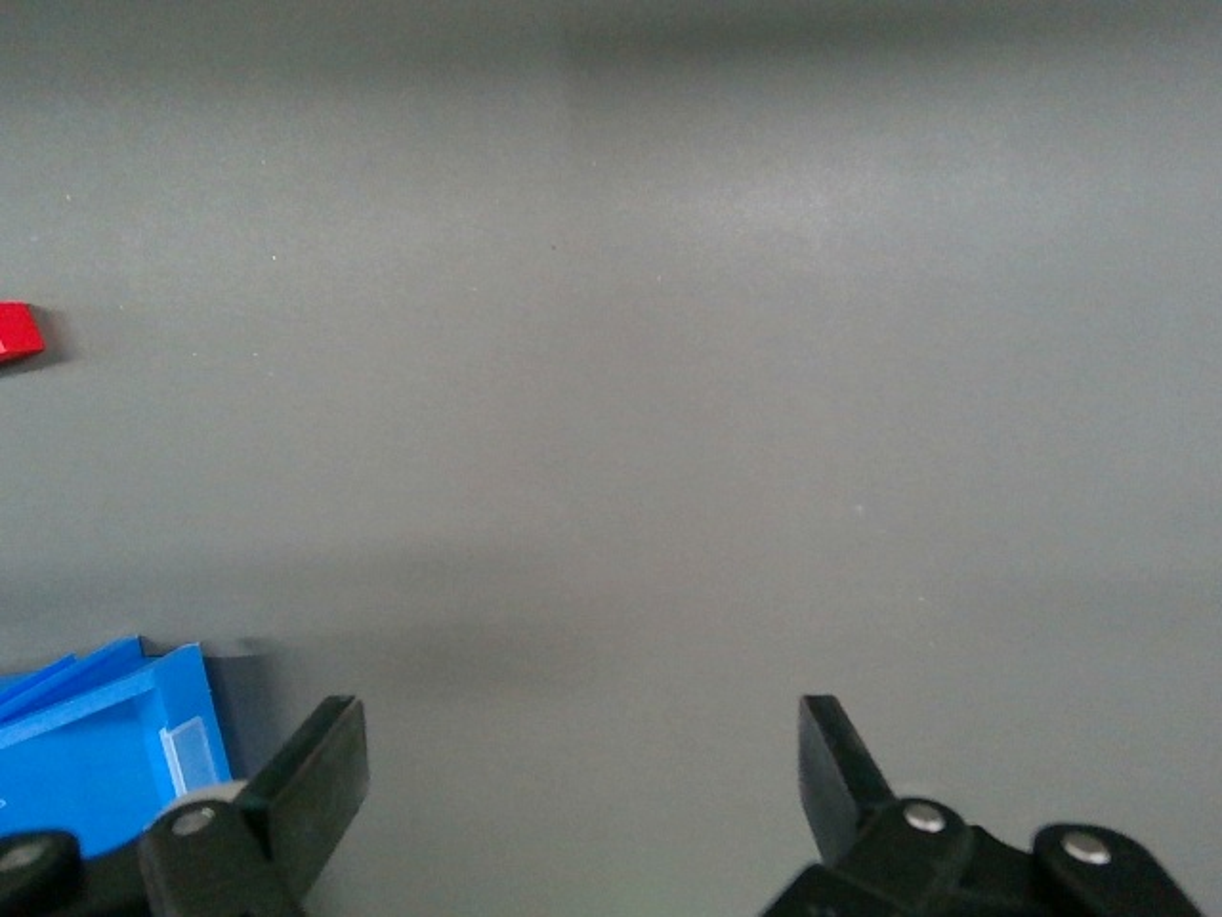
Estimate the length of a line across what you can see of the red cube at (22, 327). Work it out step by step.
Real span ≈ 4.1 cm
Endpoints: (22, 302), (22, 358)
Apparent span = 358 - 302 = 56 px
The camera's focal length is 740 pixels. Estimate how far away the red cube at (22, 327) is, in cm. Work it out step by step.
Depth = focal length * real span / apparent span = 740 * 4.1 / 56 = 54.2 cm
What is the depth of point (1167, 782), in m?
0.581
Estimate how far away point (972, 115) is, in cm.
49.4
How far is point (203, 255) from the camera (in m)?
0.520
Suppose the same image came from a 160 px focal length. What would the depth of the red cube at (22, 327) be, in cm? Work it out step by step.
Depth = focal length * real span / apparent span = 160 * 4.1 / 56 = 11.7 cm
